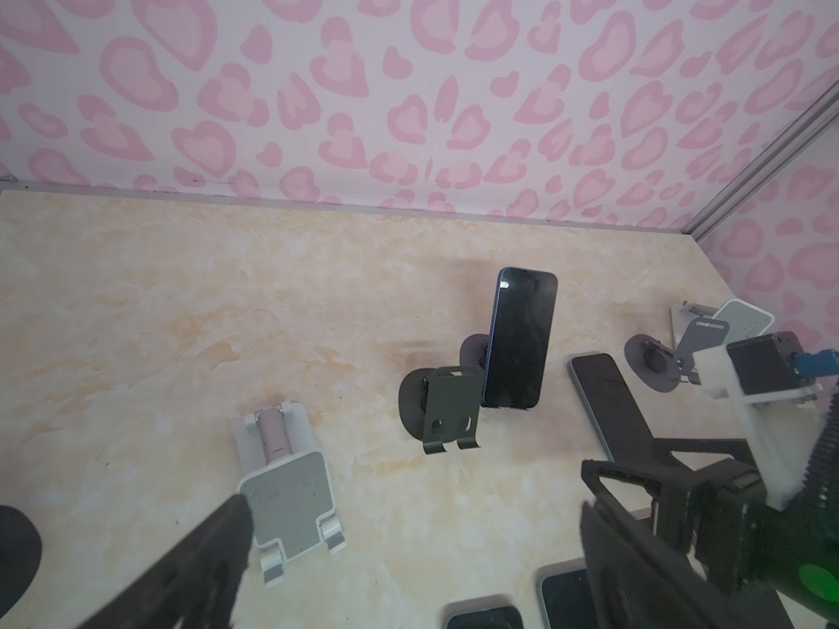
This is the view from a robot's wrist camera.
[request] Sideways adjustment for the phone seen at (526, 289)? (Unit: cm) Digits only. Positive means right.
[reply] 12
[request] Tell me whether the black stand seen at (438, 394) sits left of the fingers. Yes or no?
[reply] no
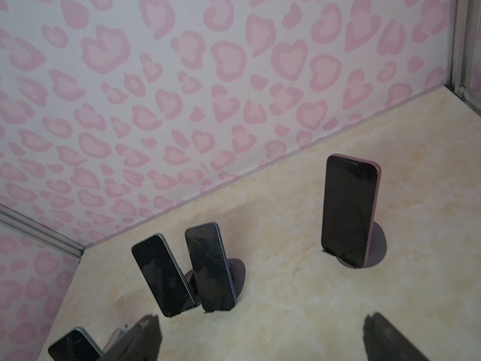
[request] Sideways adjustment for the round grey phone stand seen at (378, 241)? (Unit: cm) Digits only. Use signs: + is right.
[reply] 19
